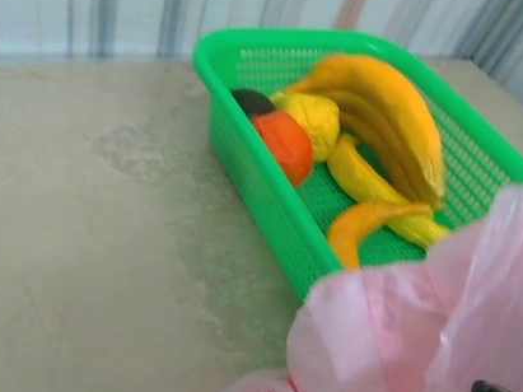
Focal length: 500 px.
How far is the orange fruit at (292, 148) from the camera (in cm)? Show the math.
True size: about 6.5 cm
Edges: (269, 113), (309, 174)
Size in the image = sqrt((309 - 269)^2 + (174 - 113)^2) = 73 px
Distance = focal length * true size / size in the image = 500 * 6.5 / 73 = 44.5 cm
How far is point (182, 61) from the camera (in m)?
0.611
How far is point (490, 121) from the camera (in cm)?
69.7
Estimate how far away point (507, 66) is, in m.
0.821
